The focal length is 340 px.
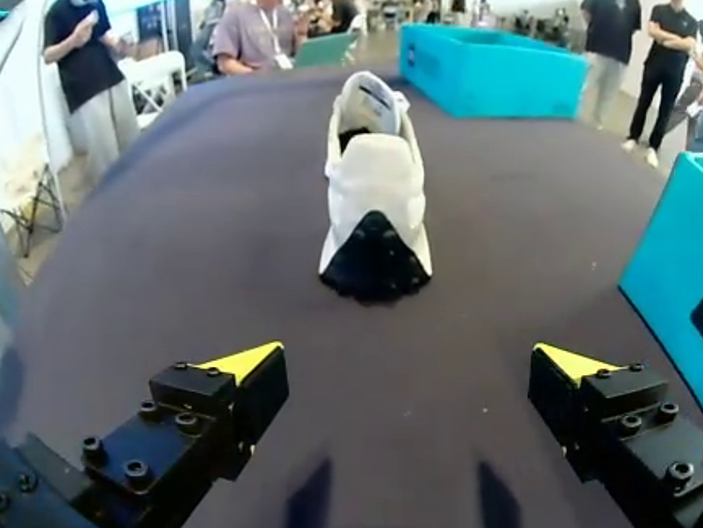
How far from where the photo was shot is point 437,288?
0.888 feet

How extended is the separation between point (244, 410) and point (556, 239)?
12.71 inches

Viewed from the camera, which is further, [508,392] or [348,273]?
[348,273]

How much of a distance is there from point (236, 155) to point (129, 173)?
20.4 centimetres

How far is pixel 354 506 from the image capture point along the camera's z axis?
0.518 feet

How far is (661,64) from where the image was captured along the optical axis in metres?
1.450

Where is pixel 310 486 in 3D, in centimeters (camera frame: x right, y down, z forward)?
(-2.9, 12.9, 16.8)

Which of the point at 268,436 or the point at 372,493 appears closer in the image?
the point at 372,493

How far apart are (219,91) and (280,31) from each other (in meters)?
1.114

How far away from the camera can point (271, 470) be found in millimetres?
176

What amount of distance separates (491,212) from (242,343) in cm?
27.5

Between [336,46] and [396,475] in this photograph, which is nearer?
[396,475]

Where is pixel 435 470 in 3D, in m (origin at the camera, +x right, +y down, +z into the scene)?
(0.043, 0.122, 0.169)

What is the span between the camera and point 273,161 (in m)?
0.450

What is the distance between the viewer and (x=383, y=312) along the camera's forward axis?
258 mm

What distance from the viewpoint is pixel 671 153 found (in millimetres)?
2074

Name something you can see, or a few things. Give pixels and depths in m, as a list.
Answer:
- shoe (374, 197): 0.216 m

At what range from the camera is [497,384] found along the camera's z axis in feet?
0.669
